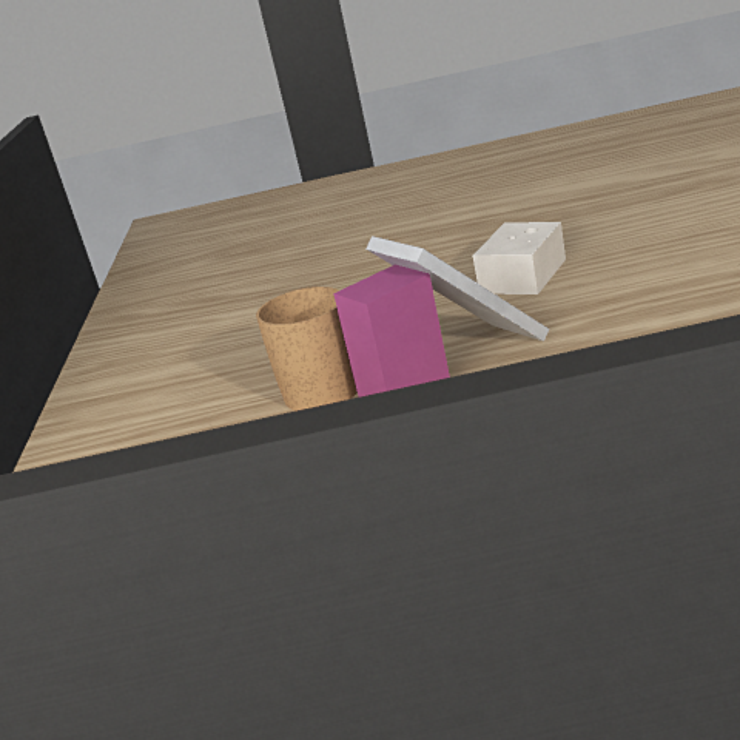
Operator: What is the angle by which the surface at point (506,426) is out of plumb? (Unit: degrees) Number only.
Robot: 0
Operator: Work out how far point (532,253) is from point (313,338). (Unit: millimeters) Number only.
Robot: 277
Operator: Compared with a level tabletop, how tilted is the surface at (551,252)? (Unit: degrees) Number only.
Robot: 90
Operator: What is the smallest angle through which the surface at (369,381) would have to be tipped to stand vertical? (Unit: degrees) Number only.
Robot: 0
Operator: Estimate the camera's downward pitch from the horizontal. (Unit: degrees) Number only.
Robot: 26
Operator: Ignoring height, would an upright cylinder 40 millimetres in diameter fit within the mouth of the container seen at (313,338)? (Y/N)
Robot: Y.
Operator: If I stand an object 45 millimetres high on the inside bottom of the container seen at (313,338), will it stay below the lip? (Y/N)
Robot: Y.
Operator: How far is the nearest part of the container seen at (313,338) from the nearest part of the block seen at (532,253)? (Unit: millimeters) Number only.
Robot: 193
